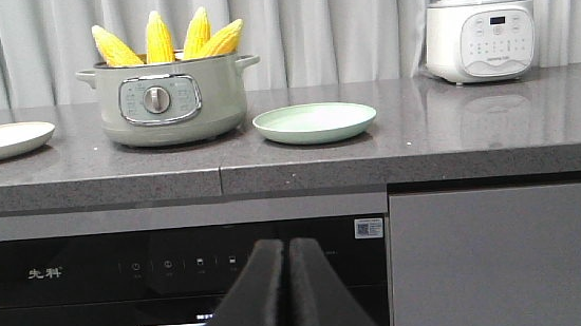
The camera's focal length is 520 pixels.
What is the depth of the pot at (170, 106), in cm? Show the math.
Physical size ≈ 12.2 cm
Edges: (167, 63), (174, 143)
Apparent size = √((174 - 167)² + (143 - 63)²) = 80 px
Depth = focal length · physical size / apparent size = 520 · 12.2 / 80 = 79.3 cm
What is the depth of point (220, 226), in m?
0.748
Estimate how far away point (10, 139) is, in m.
0.956
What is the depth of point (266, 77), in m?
1.321
